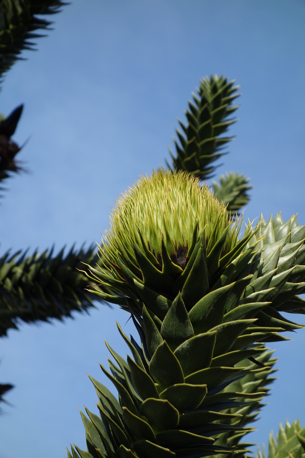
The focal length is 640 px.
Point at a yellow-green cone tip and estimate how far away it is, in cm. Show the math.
Location: (166, 219)
Opposite edges: (105, 232), (225, 206)
Apparent size = √((225 − 105)² + (232 − 206)²) = 123 px
True size ≈ 12.5 cm
Depth = focal length × true size / apparent size = 640 × 12.5 / 123 = 65.0 cm
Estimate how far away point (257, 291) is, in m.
0.64
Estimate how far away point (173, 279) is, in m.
0.63
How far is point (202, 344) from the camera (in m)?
0.59
